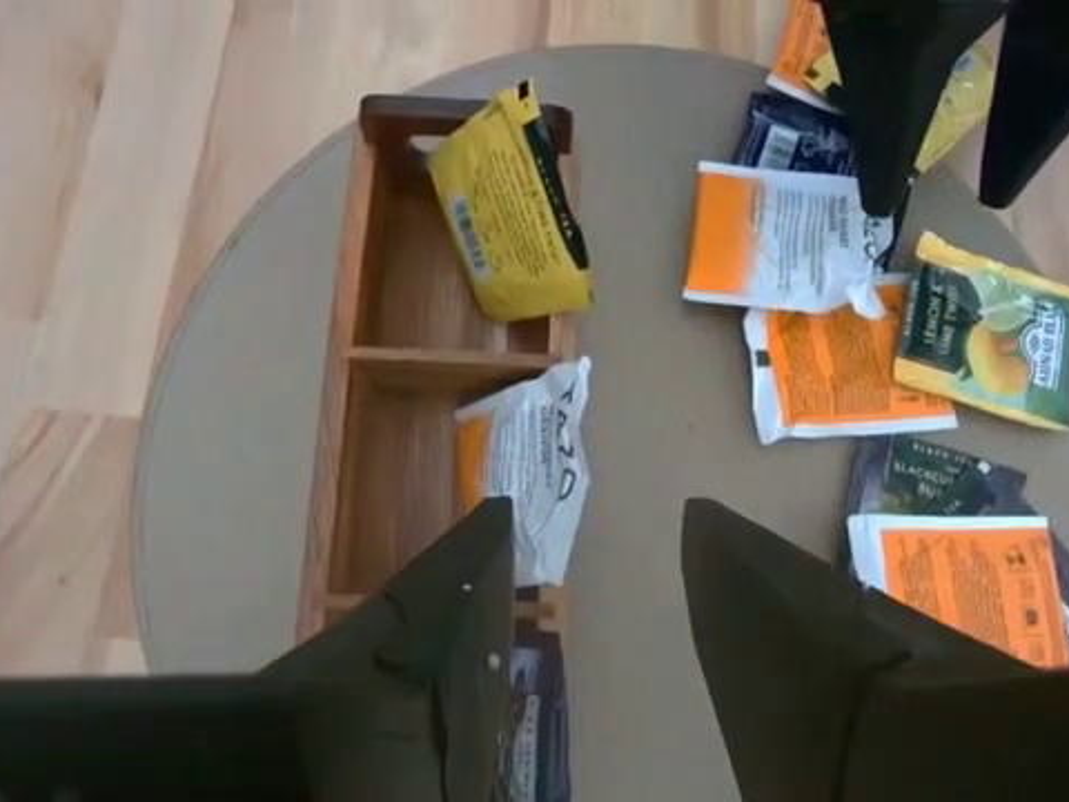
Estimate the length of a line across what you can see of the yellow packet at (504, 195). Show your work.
Real size ≈ 6.5 cm
Edges: (476, 115), (547, 315)
Size in the image = sqrt((547 - 476)^2 + (315 - 115)^2) = 212 px
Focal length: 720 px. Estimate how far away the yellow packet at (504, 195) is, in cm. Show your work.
Depth = focal length * real size / size in the image = 720 * 6.5 / 212 = 22.1 cm
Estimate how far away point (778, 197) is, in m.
0.290
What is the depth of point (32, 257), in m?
0.283
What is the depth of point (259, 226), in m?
0.289
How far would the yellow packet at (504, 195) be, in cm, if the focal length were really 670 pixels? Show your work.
Depth = focal length * real size / size in the image = 670 * 6.5 / 212 = 20.5 cm
